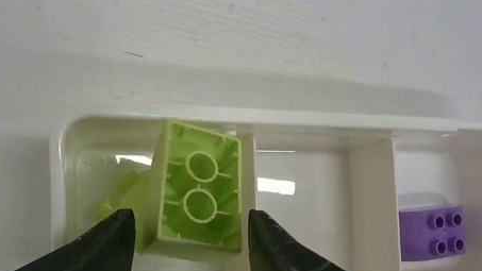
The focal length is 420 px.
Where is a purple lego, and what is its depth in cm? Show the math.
Position in the image: (432, 226)
Edge pixels: (429, 208), (434, 260)
Span in the image = √((434 − 429)² + (260 − 208)²) = 52 px
True span ≈ 3.3 cm
Distance from the camera = focal length × true span / span in the image = 420 × 3.3 / 52 = 26.7 cm
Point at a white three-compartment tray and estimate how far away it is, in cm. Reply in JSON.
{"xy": [296, 117], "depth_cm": 18.7}
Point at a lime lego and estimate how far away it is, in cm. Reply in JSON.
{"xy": [198, 189], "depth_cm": 14.4}
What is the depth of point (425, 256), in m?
0.26
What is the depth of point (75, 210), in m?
0.20
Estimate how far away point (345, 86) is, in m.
0.27
